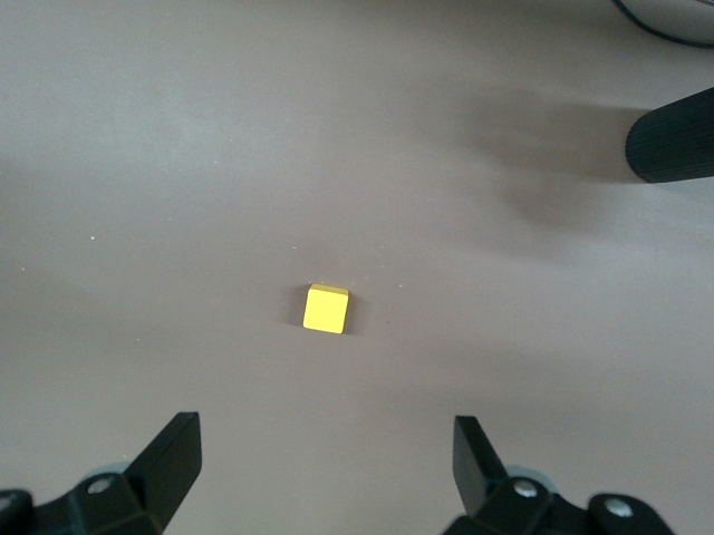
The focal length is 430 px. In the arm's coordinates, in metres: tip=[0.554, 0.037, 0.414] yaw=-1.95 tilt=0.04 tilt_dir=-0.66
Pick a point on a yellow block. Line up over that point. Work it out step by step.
Yellow block: pixel (326, 309)
Spot straight below the gripper: (345, 291)
Offset right in the picture: about -0.024 m
Offset up in the picture: about -0.019 m
Picture right, in the arm's axes = (cos(yaw), sin(yaw)) = (cos(-1.95), sin(-1.95)) = (-0.370, -0.929)
Picture up, in the arm's axes = (-sin(yaw), cos(yaw)) = (0.929, -0.370)
Move = offset right * picture right + offset up * picture up = -0.024 * (-0.370, -0.929) + (-0.019) * (0.929, -0.370) = (-0.009, 0.029) m
Goal = tip + move = (0.554, 0.037) + (-0.009, 0.029) = (0.545, 0.066) m
Length of the move = sqrt((-0.009)^2 + 0.029^2) = 0.030 m
Lined up to begin with (within 0.02 m)? 0.030 >= 0.02, so no
